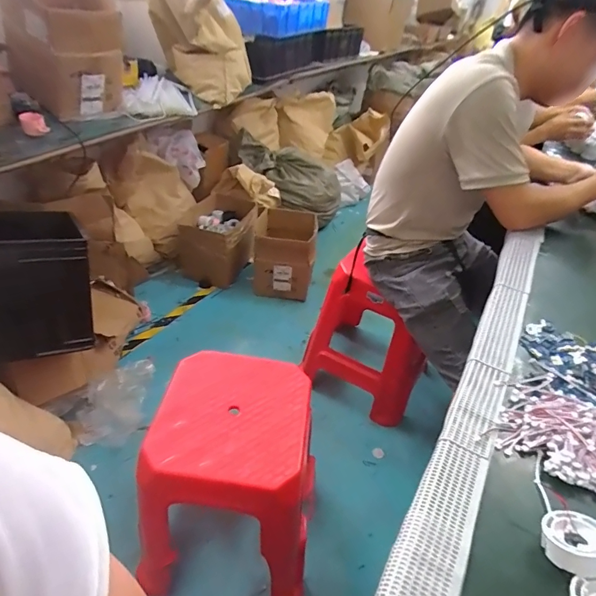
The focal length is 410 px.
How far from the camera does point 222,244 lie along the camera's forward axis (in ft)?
5.703

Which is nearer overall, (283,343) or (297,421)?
(297,421)

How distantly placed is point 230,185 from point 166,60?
57.4 cm

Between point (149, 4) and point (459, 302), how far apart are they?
4.539 feet

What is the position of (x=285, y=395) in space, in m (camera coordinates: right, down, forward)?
(-0.025, 0.202, 0.839)

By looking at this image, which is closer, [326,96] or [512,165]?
[512,165]

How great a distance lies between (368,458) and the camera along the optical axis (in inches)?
50.90

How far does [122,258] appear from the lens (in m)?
1.606

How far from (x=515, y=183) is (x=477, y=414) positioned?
57.5 centimetres

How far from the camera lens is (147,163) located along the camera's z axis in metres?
1.607

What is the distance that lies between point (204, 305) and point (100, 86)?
863 millimetres

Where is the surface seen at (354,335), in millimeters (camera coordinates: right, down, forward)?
(237, 157, 1686)

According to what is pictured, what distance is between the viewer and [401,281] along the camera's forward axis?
1065 mm

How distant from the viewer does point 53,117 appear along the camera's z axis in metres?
1.195

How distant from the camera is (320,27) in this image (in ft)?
6.395

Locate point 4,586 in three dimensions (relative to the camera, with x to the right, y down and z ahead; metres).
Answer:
(-0.120, 0.118, 0.166)

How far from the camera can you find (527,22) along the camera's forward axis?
0.841 m

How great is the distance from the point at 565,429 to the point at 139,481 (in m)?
0.635

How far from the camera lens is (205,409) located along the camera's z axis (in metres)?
0.788

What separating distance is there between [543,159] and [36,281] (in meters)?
1.280

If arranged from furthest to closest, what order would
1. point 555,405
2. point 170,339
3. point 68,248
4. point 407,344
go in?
point 170,339 → point 407,344 → point 68,248 → point 555,405

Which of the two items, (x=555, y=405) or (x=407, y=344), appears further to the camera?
(x=407, y=344)

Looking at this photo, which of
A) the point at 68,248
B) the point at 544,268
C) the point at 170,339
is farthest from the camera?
the point at 170,339
